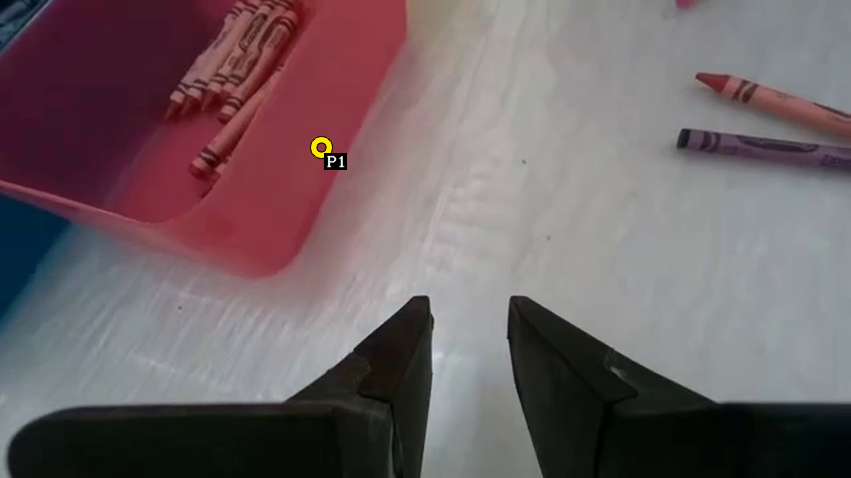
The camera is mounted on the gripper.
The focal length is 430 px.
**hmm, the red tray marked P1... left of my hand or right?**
left

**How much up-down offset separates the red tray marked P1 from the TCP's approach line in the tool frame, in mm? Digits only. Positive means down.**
-32

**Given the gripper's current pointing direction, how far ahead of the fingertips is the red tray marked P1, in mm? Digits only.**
87

